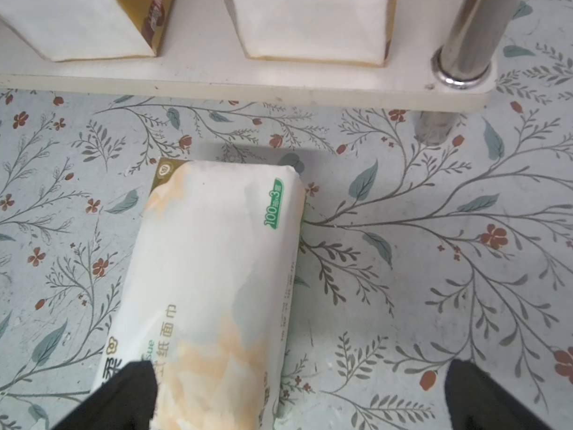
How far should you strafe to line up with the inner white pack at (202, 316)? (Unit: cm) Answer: 5.0 left
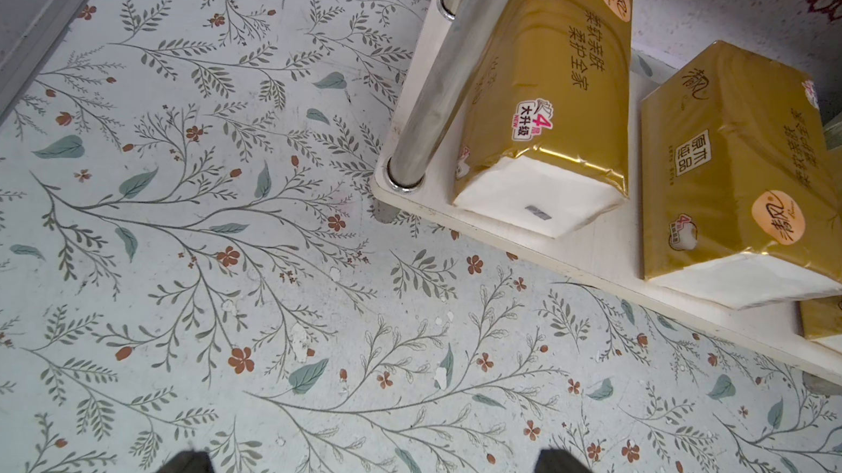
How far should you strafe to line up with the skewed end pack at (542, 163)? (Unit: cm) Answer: 8.7 right
